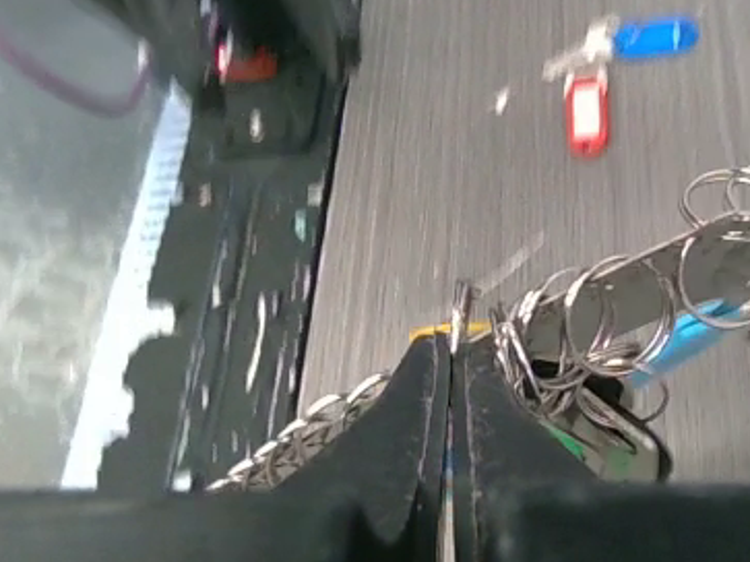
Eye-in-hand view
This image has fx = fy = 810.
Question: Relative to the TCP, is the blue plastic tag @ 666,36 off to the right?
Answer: Yes.

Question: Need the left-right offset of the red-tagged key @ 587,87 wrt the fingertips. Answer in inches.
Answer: right by 2.8

